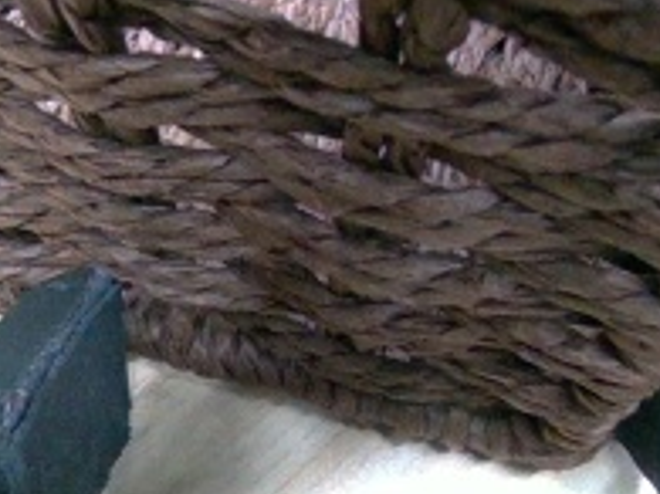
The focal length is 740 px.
the spot at pixel x=394, y=292 distance from lens = 0.083m.
the spot at pixel x=519, y=208-to-spot at pixel x=296, y=475 depth gap = 0.031m.
the spot at pixel x=553, y=143 or the spot at pixel x=397, y=451 in front = The spot at pixel x=553, y=143.
camera range to the spot at pixel x=120, y=444 = 0.088m.
the spot at pixel x=506, y=441 z-depth = 0.097m.
the spot at pixel x=120, y=444–the spot at pixel x=506, y=441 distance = 0.049m.
